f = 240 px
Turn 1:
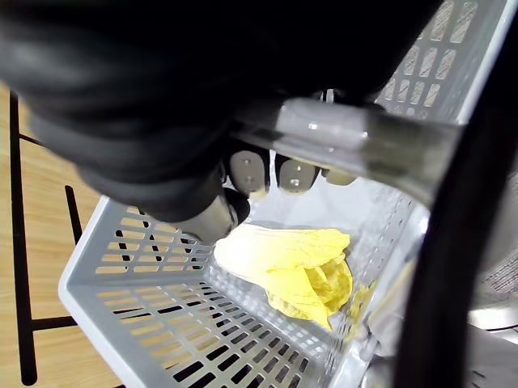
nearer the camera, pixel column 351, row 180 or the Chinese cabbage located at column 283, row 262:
pixel column 351, row 180
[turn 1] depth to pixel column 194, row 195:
3.2 in
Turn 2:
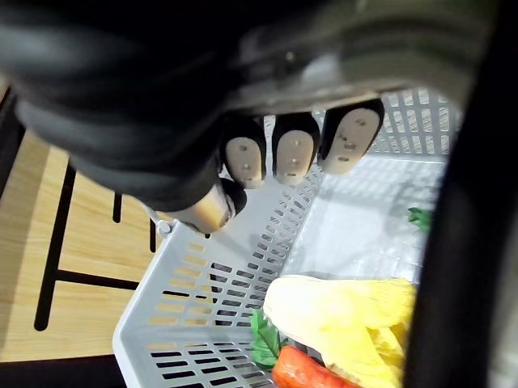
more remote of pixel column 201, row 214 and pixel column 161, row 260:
pixel column 161, row 260
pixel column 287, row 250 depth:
13.5 in
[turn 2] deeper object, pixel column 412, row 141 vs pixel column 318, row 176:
pixel column 318, row 176
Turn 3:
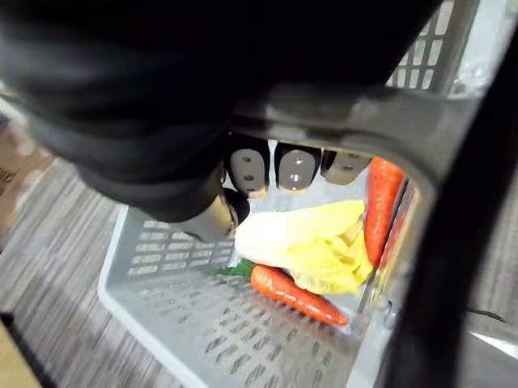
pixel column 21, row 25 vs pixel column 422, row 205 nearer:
pixel column 21, row 25
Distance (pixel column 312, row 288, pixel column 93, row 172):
11.1 in
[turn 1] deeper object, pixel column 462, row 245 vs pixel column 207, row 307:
pixel column 207, row 307
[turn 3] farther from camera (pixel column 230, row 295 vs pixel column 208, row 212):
pixel column 230, row 295
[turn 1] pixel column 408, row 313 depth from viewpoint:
2.7 in
